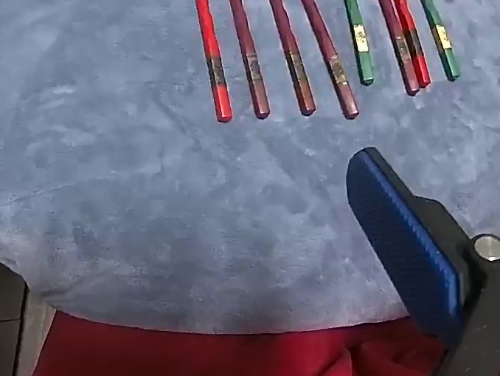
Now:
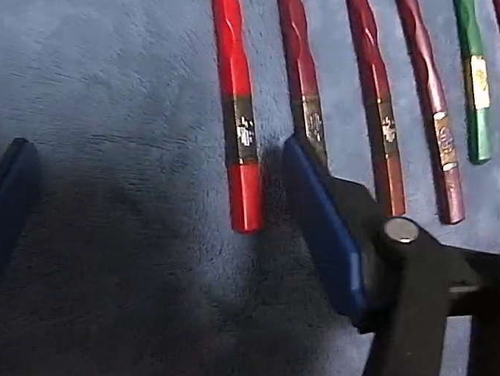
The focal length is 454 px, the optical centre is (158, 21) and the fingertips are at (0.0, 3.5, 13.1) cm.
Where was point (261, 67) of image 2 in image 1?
[226, 44]
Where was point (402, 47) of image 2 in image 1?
[308, 27]
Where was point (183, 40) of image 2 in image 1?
[186, 36]
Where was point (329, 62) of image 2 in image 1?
[264, 39]
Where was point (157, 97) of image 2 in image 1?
[175, 62]
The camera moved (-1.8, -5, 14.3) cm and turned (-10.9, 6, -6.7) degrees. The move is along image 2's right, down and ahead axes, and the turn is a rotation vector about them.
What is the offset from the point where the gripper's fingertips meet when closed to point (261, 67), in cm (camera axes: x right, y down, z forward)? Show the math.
Match in image 1: (226, 44)
Lens distortion: small
Without the rotation = (226, 44) rotated by (10.9, -6, 6.7) degrees = (180, -37)
Disparity in y = -37 - 67 = -104 px
Pixels from centre = -37 - 21 = -58 px
Depth = (focal length * move down - pixels from centre * move ahead) / disparity = (454 * (-5) - (-58) * 14.3) / (-104) = (-2270 - (-829.4)) / (-104) = -1440.6 / (-104) = 13.9 cm
Right of the camera = (x - centre x) * depth / focal length = (261 - 158) * 13.9 / 454 = 3.2 cm
Down from the camera = (y - centre y) * depth / focal length = (67 - 21) * 13.9 / 454 = 1.4 cm
From the fingertips = (right, down, depth) - fingertips = (3.2, 1.4, 13.9) - (0.0, 3.5, 13.1) = (3.2, -2.1, 0.8) cm
Would the fingertips close on that exact spot? no
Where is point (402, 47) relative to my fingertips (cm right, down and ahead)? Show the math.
Match in image 1: (308, 27)
Lens distortion: too large to triangulate
Estimated depth ~ 14.5 cm
Right of the camera ~ 8.7 cm
Down from the camera ~ 0.9 cm
From the fingertips = (right, down, depth) - fingertips = (8.7, 0.9, 14.5) - (0.0, 3.5, 13.1) = (8.7, -2.6, 1.4) cm
Would the fingertips close on that exact spot? no
